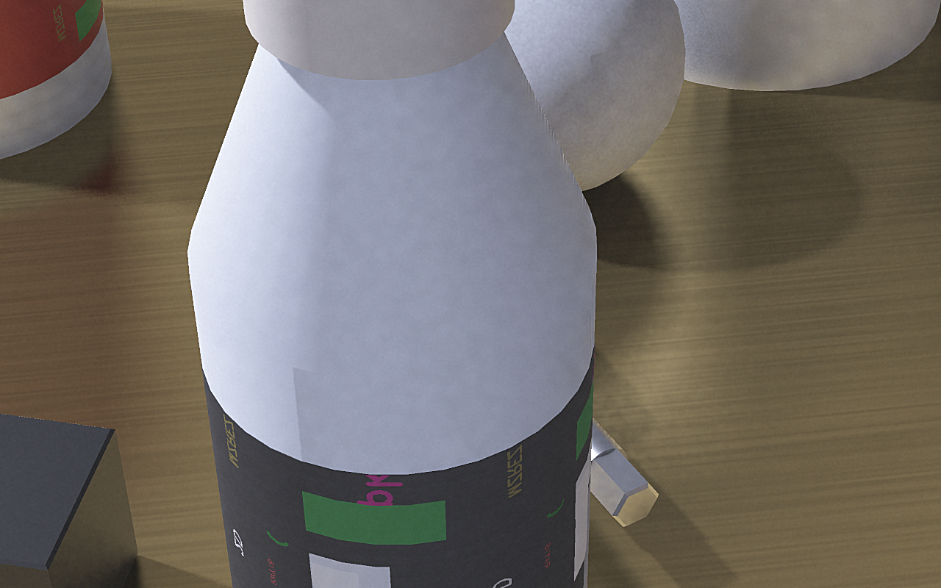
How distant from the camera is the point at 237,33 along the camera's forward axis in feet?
1.557

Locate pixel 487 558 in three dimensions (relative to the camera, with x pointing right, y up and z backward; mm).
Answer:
(2, -33, -251)

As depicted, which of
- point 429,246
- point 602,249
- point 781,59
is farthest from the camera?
point 781,59

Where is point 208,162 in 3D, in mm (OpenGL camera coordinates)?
(-56, 28, -437)

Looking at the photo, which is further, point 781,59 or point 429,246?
point 781,59

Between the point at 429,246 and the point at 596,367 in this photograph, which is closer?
the point at 429,246

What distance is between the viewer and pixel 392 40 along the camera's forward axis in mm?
210

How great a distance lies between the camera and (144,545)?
35.3cm

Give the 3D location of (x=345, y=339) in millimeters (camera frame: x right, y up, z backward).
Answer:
(-14, -5, -227)

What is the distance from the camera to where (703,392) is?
38.0 cm

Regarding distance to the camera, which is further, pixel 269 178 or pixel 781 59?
pixel 781 59

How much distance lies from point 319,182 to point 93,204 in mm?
214

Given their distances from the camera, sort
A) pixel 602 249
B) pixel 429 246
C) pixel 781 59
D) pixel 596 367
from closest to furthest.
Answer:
pixel 429 246 → pixel 596 367 → pixel 602 249 → pixel 781 59

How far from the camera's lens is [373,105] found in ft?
0.713

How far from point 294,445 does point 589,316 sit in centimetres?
3.9

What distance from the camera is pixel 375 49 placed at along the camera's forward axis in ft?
0.691

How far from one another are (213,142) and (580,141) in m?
0.091

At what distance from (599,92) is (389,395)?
0.563ft

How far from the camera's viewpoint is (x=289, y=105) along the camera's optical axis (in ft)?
0.725

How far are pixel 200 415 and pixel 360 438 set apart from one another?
14.8 centimetres

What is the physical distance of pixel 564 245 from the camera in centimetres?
23.5

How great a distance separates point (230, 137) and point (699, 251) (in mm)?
193

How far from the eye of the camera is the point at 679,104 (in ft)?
1.477
